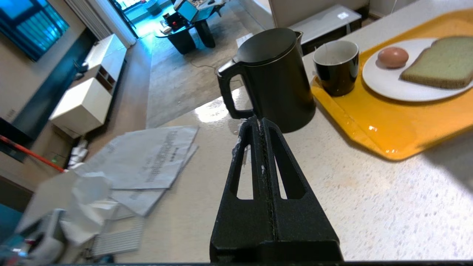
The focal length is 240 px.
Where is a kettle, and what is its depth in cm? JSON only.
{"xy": [273, 78], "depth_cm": 45.0}
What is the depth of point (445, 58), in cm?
47.8
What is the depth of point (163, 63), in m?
3.34
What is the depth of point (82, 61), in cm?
334.4
